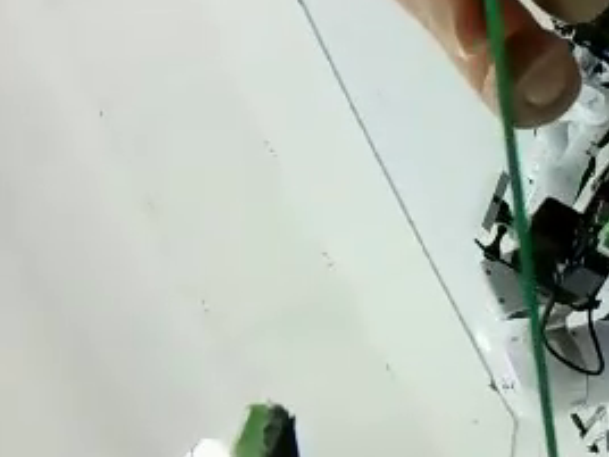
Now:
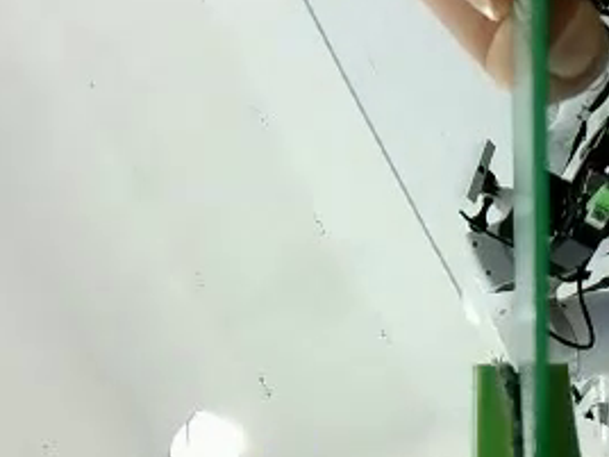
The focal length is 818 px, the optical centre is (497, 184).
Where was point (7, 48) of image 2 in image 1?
[20, 73]
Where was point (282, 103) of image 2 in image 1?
[292, 135]
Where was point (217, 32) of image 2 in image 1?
[228, 63]
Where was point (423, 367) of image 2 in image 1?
[428, 400]
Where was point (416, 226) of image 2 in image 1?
[423, 260]
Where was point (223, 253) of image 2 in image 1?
[230, 283]
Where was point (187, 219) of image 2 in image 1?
[195, 248]
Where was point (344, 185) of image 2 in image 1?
[352, 218]
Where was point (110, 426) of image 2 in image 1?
[113, 452]
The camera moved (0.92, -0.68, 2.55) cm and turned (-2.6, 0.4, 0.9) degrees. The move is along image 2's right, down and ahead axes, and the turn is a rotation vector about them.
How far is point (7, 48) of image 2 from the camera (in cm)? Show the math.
Same point in image 1: (20, 73)
Lens distortion: too large to triangulate
Estimated depth ~ 481.2 cm
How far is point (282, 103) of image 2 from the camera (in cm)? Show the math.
Same point in image 1: (292, 135)
Lens distortion: small
With the camera's turn undone = (292, 135) rotated by (2.6, -0.4, -0.9) degrees = (284, 101)
Shift in x = 284 - 282 = 2 px, too small to triangulate
Estimated depth ~ 509.8 cm
